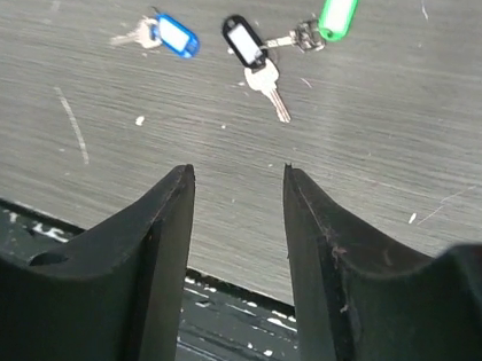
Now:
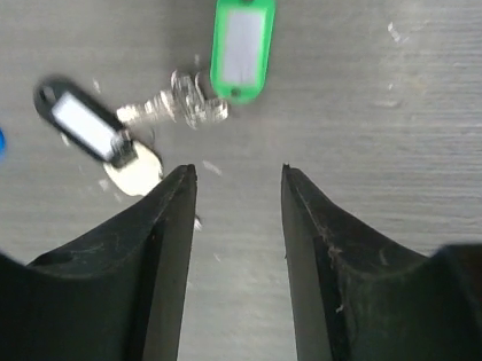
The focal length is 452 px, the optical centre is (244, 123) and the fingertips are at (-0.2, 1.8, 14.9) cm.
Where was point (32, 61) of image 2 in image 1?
[227, 6]
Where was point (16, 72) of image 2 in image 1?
[217, 11]
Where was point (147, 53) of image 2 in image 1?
[288, 8]
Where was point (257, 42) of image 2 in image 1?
[347, 9]
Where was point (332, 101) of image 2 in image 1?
[383, 49]
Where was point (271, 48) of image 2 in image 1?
[354, 14]
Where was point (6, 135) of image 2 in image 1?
[200, 45]
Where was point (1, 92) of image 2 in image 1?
[206, 20]
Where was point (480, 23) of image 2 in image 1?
[476, 15]
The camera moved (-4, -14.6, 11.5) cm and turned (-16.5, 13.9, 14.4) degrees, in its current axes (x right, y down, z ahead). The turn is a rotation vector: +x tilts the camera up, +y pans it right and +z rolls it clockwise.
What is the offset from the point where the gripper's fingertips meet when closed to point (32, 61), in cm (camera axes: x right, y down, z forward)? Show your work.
In image 1: (227, 6)
Lens distortion: small
Corrected for the turn = (227, 6) rotated by (16.5, -13.9, -14.4) degrees = (51, -133)
Parallax in y = -133 - 61 = -194 px
Pixels from centre = -133 - 123 = -256 px
Depth = (focal length · move down - pixels from centre · move ahead) / parallax = (452 · (-14.6) - (-256) · 11.5) / (-194) = (-6599.2 - (-2944)) / (-194) = -3655.2 / (-194) = 18.8 cm
Right of the camera = (x - centre x) · depth / focal length = (32 - 244) · 18.8 / 452 = -8.8 cm
Down from the camera = (y - centre y) · depth / focal length = (61 - 123) · 18.8 / 452 = -2.6 cm
From the fingertips = (right, down, depth) - fingertips = (-8.8, -2.6, 18.8) - (-0.2, 1.8, 14.9) = (-8.6, -4.4, 3.9) cm
Is that point where the fingertips would close? no
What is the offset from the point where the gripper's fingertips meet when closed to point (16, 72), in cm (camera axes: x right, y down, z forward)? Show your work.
In image 1: (217, 11)
Lens distortion: small
Corrected for the turn = (217, 11) rotated by (16.5, -13.9, -14.4) degrees = (41, -125)
Parallax in y = -125 - 72 = -197 px
Pixels from centre = -125 - 123 = -248 px
Depth = (focal length · move down - pixels from centre · move ahead) / parallax = (452 · (-14.6) - (-248) · 11.5) / (-197) = (-6599.2 - (-2852)) / (-197) = -3747.2 / (-197) = 19.0 cm
Right of the camera = (x - centre x) · depth / focal length = (16 - 244) · 19.0 / 452 = -9.6 cm
Down from the camera = (y - centre y) · depth / focal length = (72 - 123) · 19.0 / 452 = -2.1 cm
From the fingertips = (right, down, depth) - fingertips = (-9.6, -2.1, 19.0) - (-0.2, 1.8, 14.9) = (-9.4, -3.9, 4.1) cm
Is that point where the fingertips would close? no
